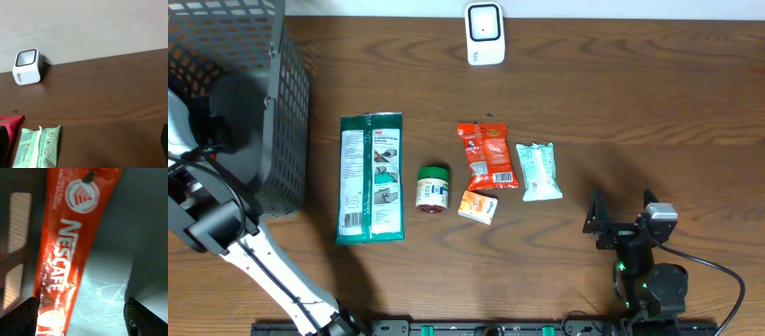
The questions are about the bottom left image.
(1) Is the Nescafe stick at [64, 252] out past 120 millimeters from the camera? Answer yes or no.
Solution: No.
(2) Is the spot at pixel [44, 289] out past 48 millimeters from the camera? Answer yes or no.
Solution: Yes.
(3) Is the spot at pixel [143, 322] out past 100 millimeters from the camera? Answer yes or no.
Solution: No.
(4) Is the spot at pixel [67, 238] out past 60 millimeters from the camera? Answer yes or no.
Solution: Yes.
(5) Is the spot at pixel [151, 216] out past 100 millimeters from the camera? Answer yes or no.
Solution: No.
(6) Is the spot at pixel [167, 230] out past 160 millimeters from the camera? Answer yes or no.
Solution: No.
